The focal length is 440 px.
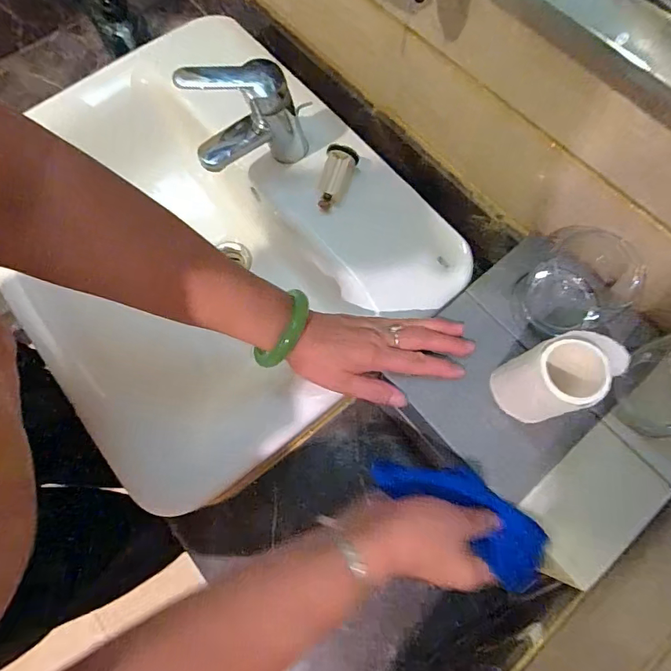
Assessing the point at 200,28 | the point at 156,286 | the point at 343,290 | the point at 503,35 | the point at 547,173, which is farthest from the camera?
the point at 200,28

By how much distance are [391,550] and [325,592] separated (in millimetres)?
52

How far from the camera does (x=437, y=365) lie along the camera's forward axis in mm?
401

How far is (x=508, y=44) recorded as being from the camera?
0.37 m

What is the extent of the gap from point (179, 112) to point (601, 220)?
1.746 feet

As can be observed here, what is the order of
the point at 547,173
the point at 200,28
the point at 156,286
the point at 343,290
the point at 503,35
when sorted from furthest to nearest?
1. the point at 200,28
2. the point at 343,290
3. the point at 547,173
4. the point at 503,35
5. the point at 156,286

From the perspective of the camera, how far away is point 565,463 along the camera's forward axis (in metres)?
0.38

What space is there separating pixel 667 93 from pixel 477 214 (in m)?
0.25

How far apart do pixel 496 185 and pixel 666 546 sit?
0.37m

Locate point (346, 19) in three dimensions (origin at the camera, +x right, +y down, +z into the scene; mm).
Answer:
(13, -372, 519)

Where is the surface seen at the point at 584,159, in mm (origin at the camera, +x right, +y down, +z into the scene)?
(214, -151, 377)

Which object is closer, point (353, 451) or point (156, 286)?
point (156, 286)

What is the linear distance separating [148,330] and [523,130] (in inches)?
17.91

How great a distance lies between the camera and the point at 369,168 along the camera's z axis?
520mm

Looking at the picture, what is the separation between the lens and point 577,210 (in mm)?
411

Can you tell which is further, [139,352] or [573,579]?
[139,352]

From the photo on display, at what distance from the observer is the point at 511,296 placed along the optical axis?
42.9 centimetres

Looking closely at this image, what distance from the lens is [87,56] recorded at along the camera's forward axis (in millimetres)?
735

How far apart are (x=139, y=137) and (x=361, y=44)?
32.2 cm

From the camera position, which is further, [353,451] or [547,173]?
[353,451]

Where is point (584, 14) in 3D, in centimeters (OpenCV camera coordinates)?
(15.6, -20.1, 27.6)

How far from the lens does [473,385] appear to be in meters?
0.41

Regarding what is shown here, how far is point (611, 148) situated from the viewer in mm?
353
